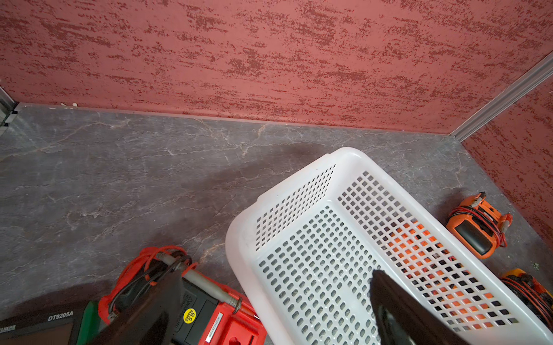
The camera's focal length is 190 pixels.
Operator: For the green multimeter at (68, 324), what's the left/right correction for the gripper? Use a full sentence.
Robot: The side offset from the fingertips to the green multimeter at (68, 324) works out to 205 mm left.
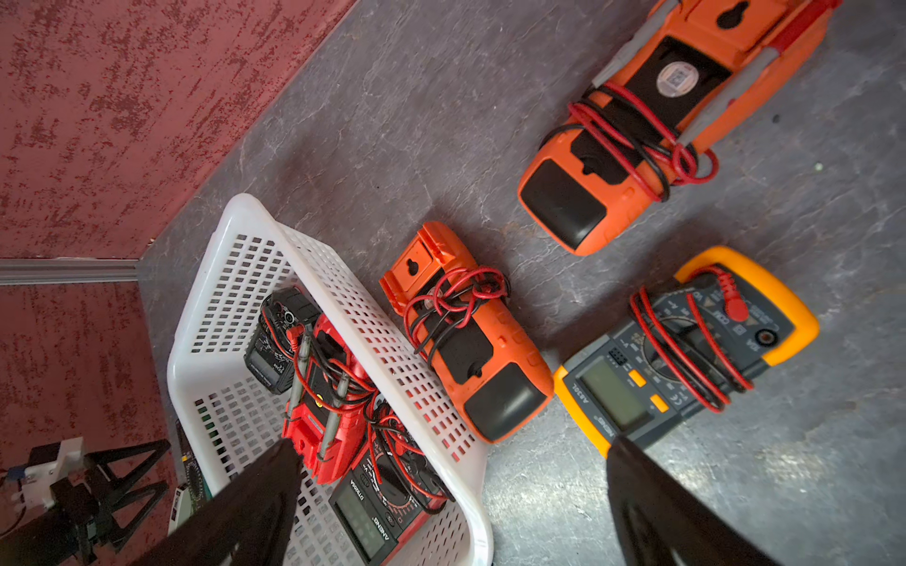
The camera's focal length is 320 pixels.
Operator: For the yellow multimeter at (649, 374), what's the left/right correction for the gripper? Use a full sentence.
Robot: The side offset from the fingertips to the yellow multimeter at (649, 374) works out to 127 mm right.
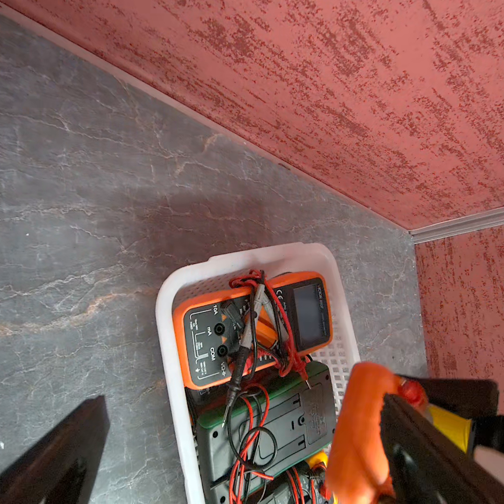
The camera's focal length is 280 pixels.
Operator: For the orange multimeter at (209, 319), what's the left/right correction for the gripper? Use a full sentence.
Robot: The side offset from the fingertips to the orange multimeter at (209, 319) works out to 29 mm left.
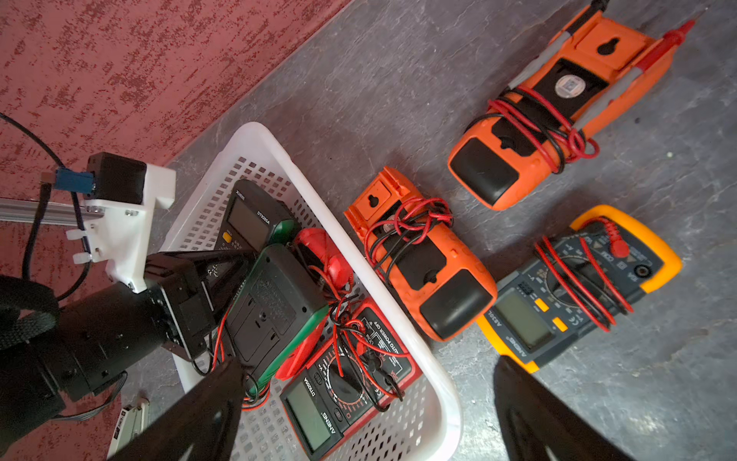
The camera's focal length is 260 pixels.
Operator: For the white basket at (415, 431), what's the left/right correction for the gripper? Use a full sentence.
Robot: The side offset from the fingertips to the white basket at (415, 431) works out to 40 mm right.
